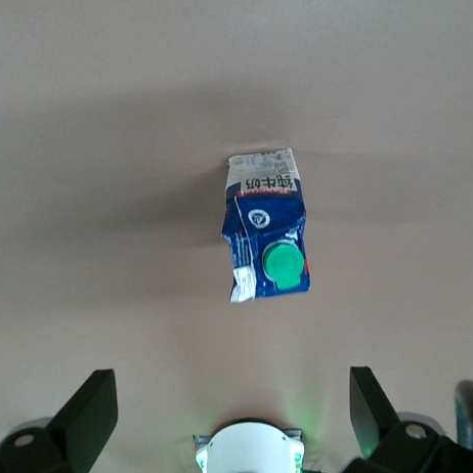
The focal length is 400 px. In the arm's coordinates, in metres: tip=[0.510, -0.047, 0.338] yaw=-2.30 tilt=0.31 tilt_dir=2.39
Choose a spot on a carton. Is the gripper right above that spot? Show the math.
Carton: at (268, 239)
Going straight down, the gripper lands at: (244, 221)
Offset right in the picture ≈ 0.019 m
Offset up in the picture ≈ -0.012 m
Picture right, in the arm's axes = (cos(yaw), sin(yaw)) = (cos(-2.30), sin(-2.30)) = (-0.666, -0.746)
Picture up, in the arm's axes = (-sin(yaw), cos(yaw)) = (0.746, -0.666)
Move = offset right × picture right + offset up × picture up = 0.019 × (-0.666, -0.746) + (-0.012) × (0.746, -0.666) = (-0.022, -0.006) m
Target = tip + move = (0.510, -0.047) + (-0.022, -0.006) = (0.488, -0.053) m
Length of the move = √((-0.022)² + (-0.006)²) = 0.023 m
Lined up (within 0.02 m)? 0.023 ≥ 0.02, so no
